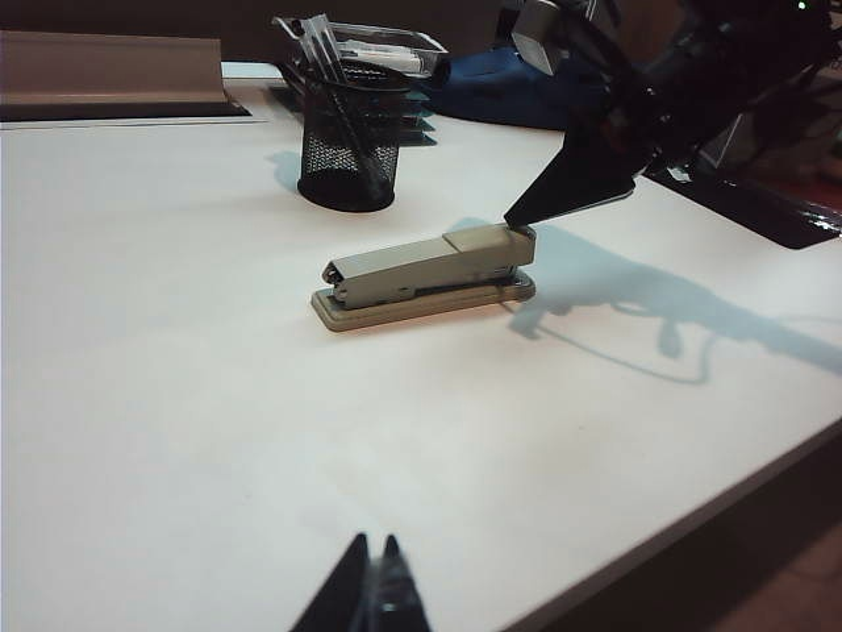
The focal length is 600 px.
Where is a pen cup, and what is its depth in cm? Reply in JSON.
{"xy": [351, 119], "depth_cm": 45.8}
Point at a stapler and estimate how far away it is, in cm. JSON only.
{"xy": [466, 269], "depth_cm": 39.1}
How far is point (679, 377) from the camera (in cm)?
37.4
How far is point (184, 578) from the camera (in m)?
0.220
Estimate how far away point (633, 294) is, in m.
0.454
